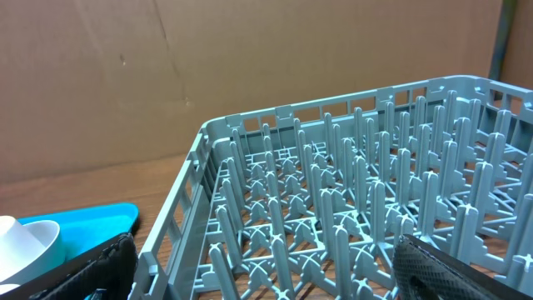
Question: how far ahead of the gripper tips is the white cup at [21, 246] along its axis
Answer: 18 cm.

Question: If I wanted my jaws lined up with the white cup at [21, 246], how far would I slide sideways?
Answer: Left: 30 cm.

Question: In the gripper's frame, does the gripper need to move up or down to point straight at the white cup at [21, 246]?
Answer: Down.

